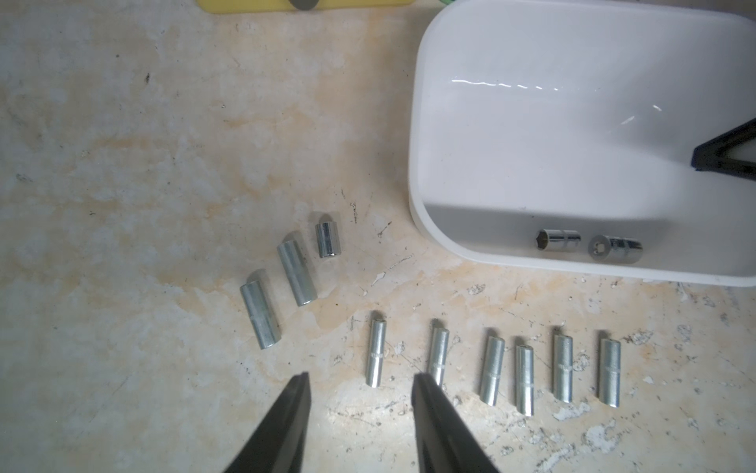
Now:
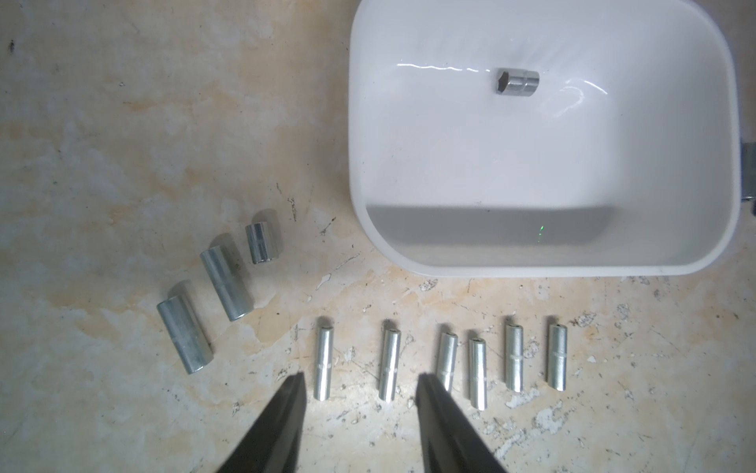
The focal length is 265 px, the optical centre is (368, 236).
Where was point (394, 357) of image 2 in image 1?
[442, 354]
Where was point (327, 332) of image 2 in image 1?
[381, 325]
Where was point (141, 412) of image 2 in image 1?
[218, 380]
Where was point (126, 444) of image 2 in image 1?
[204, 407]
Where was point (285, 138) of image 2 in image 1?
[350, 151]
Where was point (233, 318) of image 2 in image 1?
[300, 304]
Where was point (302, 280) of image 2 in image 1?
[359, 275]
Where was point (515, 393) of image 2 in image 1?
[564, 404]
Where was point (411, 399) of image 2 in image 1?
[455, 397]
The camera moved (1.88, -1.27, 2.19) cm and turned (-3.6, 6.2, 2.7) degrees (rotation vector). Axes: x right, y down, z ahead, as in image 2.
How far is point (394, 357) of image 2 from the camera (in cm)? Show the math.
Match in image 1: (442, 354)
Lens distortion: small, but non-square pixels can throw off triangulation
Depth ~ 19.3 cm
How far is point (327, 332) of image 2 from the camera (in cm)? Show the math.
Match in image 1: (381, 325)
Lens distortion: small
With the camera's turn undone = (381, 325) rotated by (3.6, -6.2, -2.7) degrees = (356, 307)
Disparity in x = 356 - 327 = 29 px
Pixels from centre = 356 - 368 = -12 px
Depth = (focal length * move right - pixels from centre * move ahead) / disparity = (265 * 1.88 - (-12) * 2.19) / 29 = (498.2 - (-26.28)) / 29 = 524.48 / 29 = 18.1 cm
